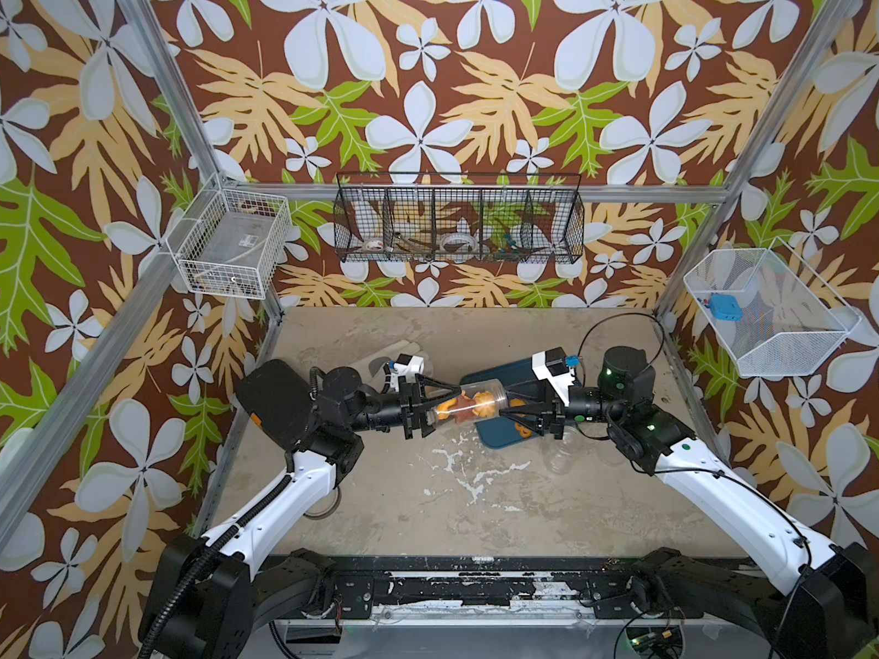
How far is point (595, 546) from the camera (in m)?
0.824
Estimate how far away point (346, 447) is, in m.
0.607
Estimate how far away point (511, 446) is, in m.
0.952
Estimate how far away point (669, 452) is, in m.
0.529
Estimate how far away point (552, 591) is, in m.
0.769
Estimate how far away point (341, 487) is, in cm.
89.5
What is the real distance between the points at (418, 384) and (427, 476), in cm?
35.4
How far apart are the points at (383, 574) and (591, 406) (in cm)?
52.1
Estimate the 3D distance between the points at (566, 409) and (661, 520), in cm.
44.4
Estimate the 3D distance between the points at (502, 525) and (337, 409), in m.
0.481
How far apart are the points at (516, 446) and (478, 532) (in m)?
0.214
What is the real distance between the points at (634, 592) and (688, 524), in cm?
25.6
